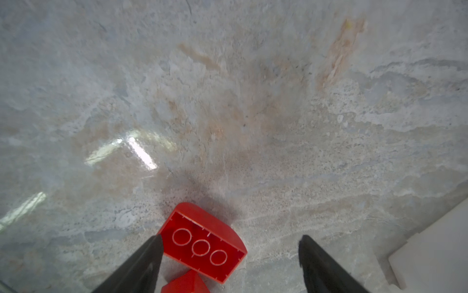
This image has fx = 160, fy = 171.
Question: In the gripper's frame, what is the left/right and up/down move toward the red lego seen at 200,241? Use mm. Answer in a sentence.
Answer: In gripper coordinates, pointing the fingers straight at the red lego seen at 200,241 calls for a shift of 22 millimeters to the left and 23 millimeters down.

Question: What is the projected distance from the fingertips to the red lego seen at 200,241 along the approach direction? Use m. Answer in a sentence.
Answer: The red lego seen at 200,241 lies ahead of the gripper tips, along the gripper axis, by 0.016 meters.

